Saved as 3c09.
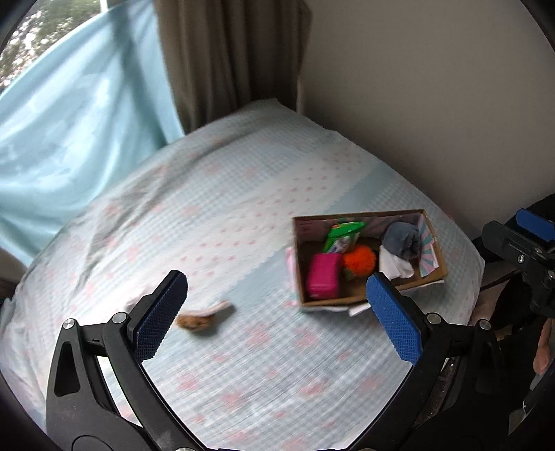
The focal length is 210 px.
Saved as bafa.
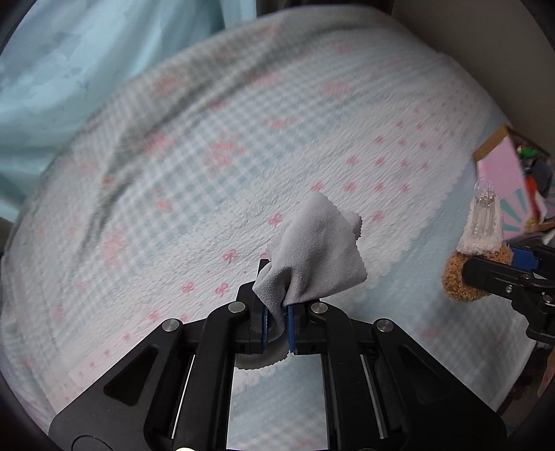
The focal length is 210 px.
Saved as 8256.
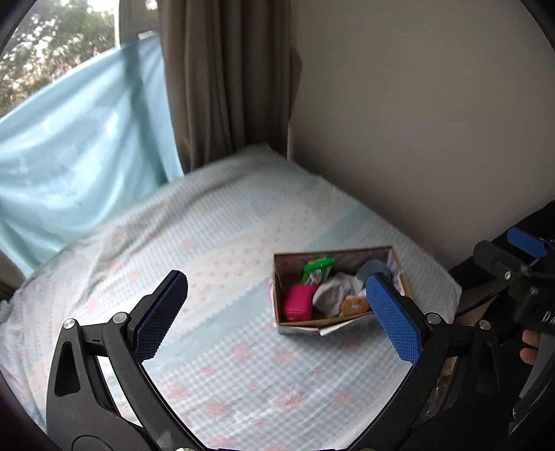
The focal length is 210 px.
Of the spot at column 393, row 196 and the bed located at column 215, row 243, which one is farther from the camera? spot at column 393, row 196
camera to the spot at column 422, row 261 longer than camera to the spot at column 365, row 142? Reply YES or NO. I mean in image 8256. NO
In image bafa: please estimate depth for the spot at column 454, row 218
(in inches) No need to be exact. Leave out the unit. 9
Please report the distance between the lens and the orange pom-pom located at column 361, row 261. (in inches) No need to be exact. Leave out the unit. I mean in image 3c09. 16
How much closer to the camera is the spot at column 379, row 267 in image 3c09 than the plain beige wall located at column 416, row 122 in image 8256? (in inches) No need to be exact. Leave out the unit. 6
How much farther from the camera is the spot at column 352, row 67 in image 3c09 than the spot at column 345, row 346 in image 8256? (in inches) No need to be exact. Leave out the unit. 8
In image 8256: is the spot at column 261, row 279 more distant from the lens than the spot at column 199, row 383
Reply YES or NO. YES
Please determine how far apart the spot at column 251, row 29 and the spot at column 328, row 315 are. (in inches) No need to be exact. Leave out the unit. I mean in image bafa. 18
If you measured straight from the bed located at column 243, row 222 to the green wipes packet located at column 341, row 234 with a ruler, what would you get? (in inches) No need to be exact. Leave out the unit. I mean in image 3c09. 10
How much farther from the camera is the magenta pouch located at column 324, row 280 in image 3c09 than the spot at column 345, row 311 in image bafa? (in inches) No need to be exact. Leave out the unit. 7
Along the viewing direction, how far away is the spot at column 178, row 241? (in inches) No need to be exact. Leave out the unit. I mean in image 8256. 25
